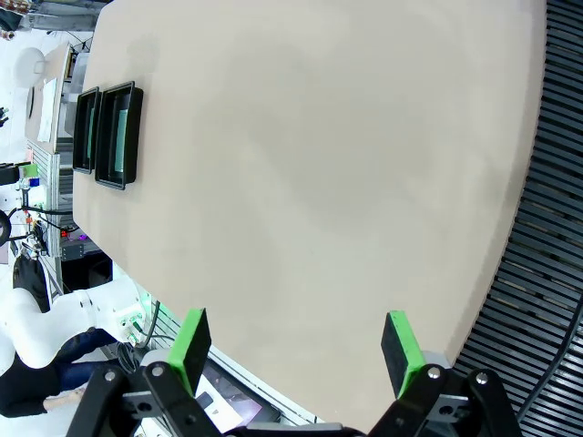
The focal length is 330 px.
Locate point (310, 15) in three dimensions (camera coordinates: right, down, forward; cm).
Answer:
(2.1, -22.9, 30.2)

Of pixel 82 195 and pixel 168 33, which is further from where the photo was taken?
pixel 82 195

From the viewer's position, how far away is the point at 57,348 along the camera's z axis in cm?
61.5

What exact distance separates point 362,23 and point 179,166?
1.027ft

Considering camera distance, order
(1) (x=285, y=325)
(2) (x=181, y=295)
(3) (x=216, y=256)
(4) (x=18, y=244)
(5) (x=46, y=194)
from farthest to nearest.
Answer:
1. (4) (x=18, y=244)
2. (5) (x=46, y=194)
3. (2) (x=181, y=295)
4. (3) (x=216, y=256)
5. (1) (x=285, y=325)

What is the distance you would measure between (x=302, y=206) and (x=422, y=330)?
0.172 metres

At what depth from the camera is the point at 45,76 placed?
142.2cm

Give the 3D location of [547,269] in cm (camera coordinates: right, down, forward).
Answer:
(19.4, 3.2, 19.0)

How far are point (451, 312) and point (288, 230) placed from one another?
0.614 ft

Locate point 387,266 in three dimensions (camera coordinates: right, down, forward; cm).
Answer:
(8.9, 3.6, 29.2)

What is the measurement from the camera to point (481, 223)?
0.238m

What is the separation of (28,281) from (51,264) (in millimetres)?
882

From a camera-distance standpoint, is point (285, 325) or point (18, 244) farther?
point (18, 244)

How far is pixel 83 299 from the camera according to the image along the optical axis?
2.350ft

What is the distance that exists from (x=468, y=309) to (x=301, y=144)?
0.750ft

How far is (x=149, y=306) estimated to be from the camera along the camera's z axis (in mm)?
793

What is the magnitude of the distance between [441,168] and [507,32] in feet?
0.464

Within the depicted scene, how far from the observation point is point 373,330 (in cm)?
30.6

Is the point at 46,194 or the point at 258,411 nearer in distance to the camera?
the point at 258,411

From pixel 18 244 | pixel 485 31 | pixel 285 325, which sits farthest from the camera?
pixel 18 244

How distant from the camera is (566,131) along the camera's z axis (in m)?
0.170

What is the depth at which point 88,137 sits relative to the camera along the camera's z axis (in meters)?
0.651

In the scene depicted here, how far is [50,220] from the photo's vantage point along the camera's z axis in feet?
4.838
